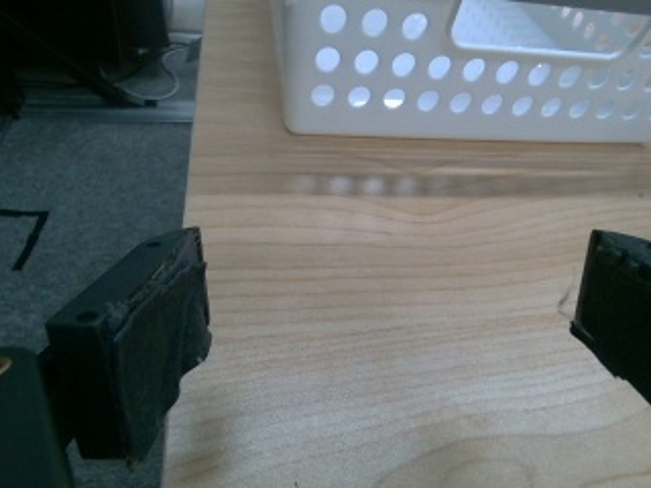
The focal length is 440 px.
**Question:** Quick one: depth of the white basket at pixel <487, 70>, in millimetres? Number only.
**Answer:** 175

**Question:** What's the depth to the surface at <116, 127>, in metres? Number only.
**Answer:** 1.347

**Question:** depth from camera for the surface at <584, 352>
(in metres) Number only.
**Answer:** 0.138

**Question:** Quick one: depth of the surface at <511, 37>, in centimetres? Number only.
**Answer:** 29.3

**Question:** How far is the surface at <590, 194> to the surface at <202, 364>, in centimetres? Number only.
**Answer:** 17.8

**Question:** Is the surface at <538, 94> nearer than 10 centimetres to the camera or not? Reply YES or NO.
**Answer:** NO

